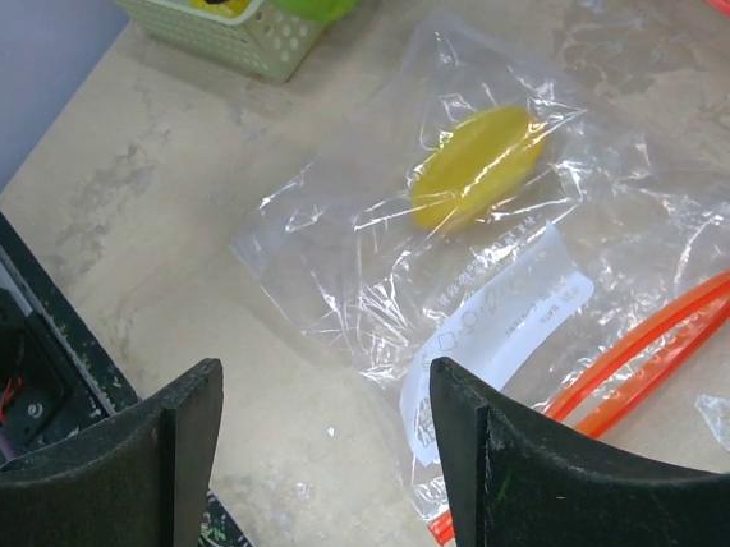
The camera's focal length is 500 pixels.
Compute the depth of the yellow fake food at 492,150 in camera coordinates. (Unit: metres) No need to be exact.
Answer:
0.31 metres
